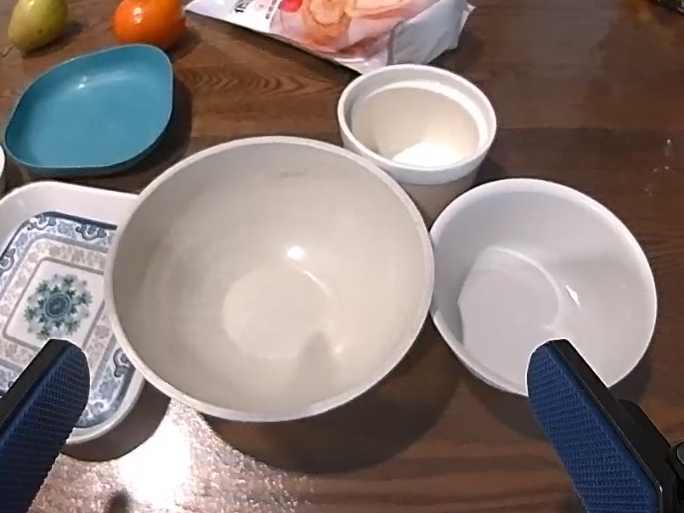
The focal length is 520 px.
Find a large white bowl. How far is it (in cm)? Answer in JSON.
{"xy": [273, 278], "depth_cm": 26.8}
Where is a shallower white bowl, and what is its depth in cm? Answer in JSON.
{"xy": [544, 280], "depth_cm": 26.0}
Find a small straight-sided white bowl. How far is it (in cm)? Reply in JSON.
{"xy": [417, 128], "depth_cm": 30.0}
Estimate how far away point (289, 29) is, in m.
0.386
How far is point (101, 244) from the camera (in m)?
0.294
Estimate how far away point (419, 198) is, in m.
0.259
